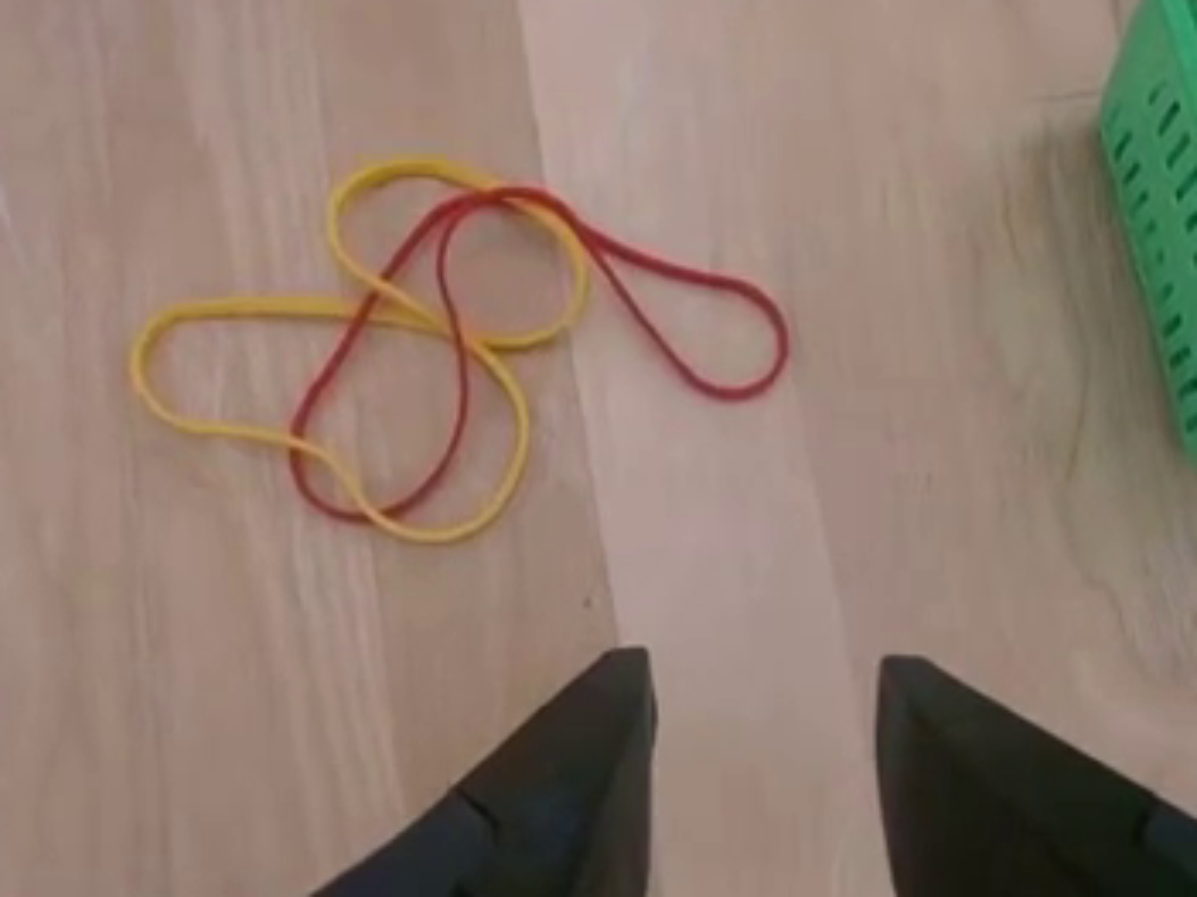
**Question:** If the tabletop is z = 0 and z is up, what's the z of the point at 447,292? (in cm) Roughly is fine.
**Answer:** 0

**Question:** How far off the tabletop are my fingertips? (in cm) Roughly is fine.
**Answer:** 12

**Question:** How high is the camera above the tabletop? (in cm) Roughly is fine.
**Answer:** 23

